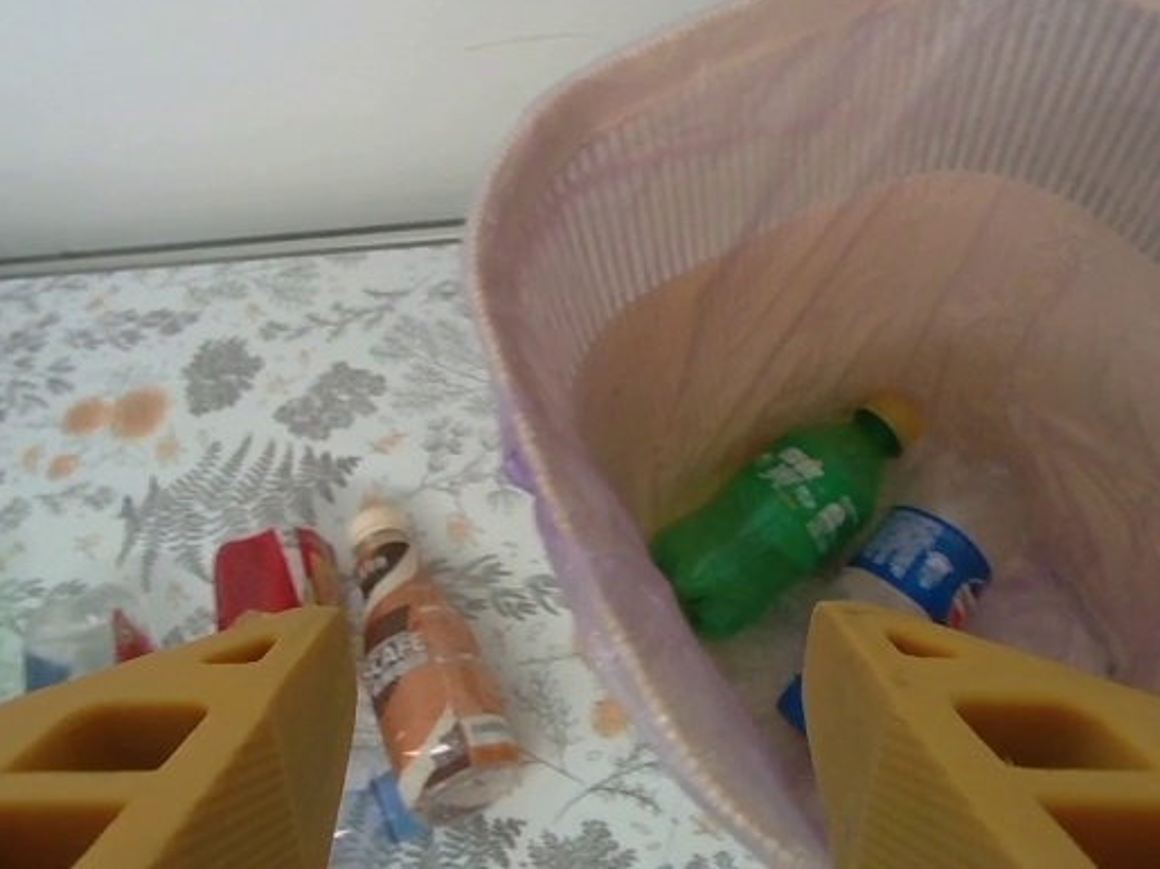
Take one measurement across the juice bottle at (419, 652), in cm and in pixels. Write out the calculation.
Physical size: about 16.8 cm
Endpoints: (370, 505), (472, 808)
Size in pixels = sqrt((472 - 370)^2 + (808 - 505)^2) = 320 px
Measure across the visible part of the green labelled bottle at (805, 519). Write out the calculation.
Physical size: about 5.8 cm
Endpoints: (757, 458), (832, 554)
Size in pixels = sqrt((832 - 757)^2 + (554 - 458)^2) = 122 px
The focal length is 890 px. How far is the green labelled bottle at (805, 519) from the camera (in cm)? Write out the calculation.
Distance from the camera = focal length * physical size / size in pixels = 890 * 5.8 / 122 = 42.3 cm
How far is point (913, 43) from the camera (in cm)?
30.1
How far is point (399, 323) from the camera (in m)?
0.609
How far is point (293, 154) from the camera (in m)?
0.659
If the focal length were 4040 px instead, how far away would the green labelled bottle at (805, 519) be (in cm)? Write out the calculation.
Distance from the camera = focal length * physical size / size in pixels = 4040 * 5.8 / 122 = 192.1 cm
